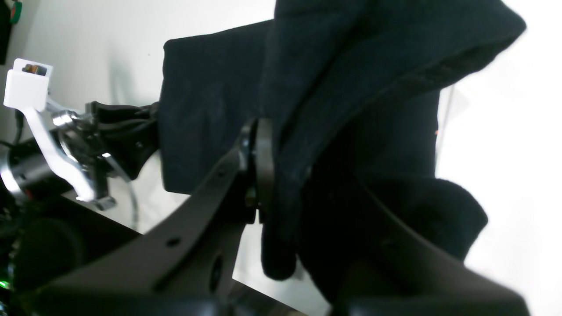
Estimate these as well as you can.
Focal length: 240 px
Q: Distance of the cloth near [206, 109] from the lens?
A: about 250mm
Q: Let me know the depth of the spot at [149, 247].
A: about 55mm
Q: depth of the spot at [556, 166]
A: about 146mm
